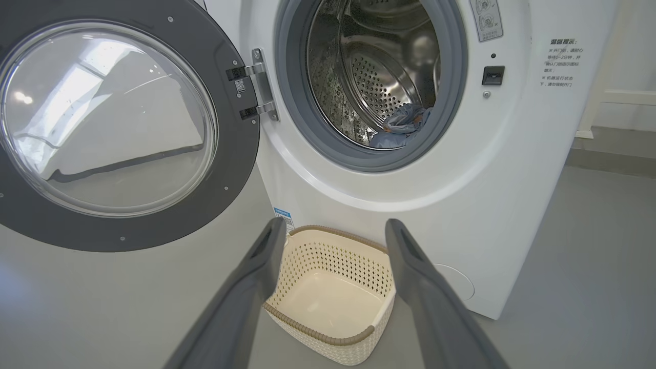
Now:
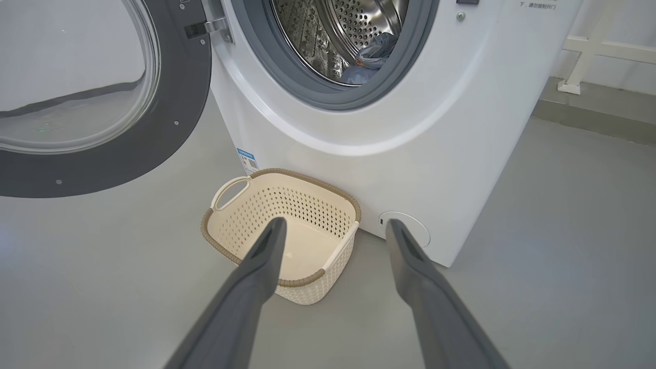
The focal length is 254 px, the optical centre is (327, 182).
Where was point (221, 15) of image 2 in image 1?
[270, 99]
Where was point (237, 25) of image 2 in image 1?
[283, 106]
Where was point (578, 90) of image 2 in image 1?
[591, 135]
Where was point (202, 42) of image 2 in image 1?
[253, 122]
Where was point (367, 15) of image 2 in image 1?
[386, 88]
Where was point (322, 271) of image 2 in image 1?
[370, 329]
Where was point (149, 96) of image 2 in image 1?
[207, 167]
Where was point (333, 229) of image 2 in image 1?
[375, 286]
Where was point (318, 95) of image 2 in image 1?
[355, 159]
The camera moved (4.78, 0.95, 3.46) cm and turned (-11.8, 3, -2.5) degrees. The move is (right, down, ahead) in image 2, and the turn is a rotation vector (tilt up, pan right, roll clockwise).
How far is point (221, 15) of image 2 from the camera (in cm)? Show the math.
Same point in image 1: (270, 99)
Lens distortion: small
With the camera's turn undone = (270, 99) rotated by (11.8, -3, 2.5) degrees = (255, 31)
Shift in x = 255 - 221 = 34 px
Pixels from centre = 255 - 327 = -72 px
Depth = (focal length * move right - pixels from centre * move ahead) / shift = (254 * 4.78 - (-72) * 3.46) / 34 = (1214.12 - (-249.12)) / 34 = 1463.24 / 34 = 43.0 cm
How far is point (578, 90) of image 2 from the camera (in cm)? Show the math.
Same point in image 1: (591, 135)
Lens distortion: too large to triangulate
Depth by eye ≈ 85.2 cm
